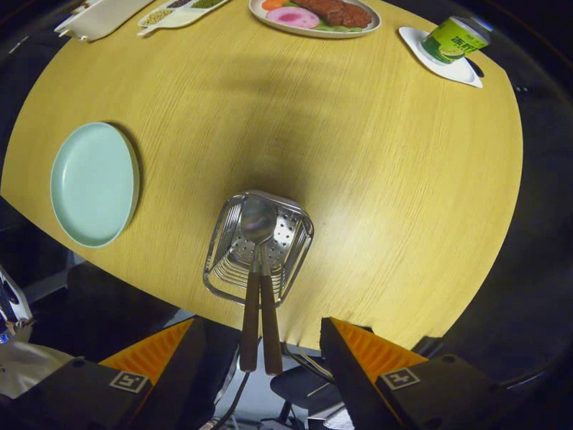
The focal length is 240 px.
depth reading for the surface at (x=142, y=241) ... 29 cm
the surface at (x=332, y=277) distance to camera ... 29 cm
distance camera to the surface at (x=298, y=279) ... 29 cm
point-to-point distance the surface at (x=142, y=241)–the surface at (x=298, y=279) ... 23 cm
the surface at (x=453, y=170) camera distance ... 27 cm
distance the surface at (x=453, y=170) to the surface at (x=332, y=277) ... 25 cm
